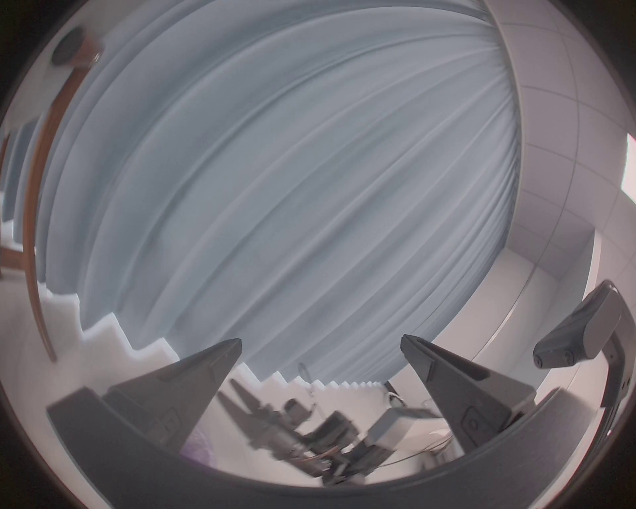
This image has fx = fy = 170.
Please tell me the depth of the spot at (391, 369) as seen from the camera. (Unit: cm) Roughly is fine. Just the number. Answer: 167
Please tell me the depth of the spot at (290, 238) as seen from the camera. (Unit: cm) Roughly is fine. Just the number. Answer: 44
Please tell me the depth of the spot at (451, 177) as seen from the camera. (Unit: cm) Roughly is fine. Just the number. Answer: 67
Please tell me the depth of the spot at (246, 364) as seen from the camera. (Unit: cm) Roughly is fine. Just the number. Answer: 73
